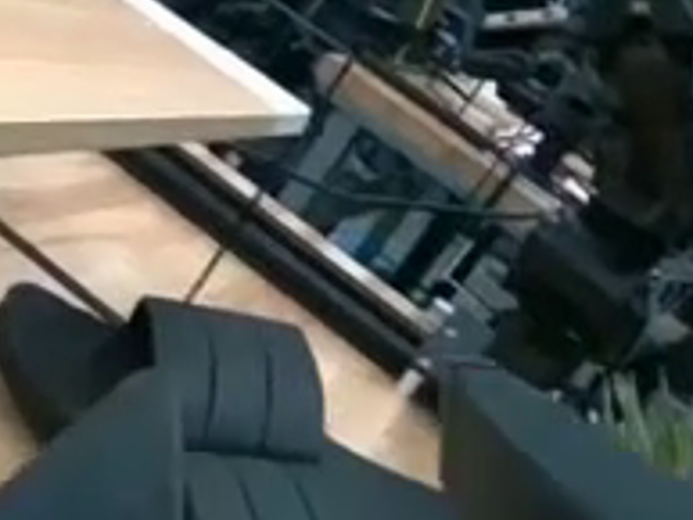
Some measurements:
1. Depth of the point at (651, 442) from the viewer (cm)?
around 60.4 cm
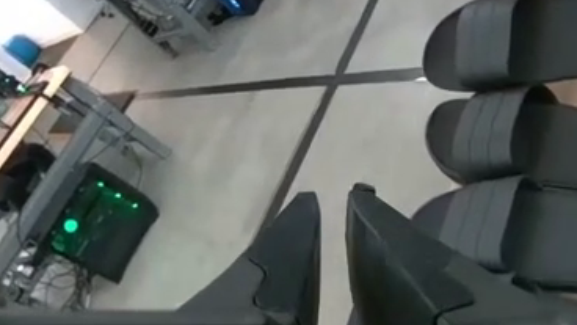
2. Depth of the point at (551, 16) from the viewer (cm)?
around 49.9 cm
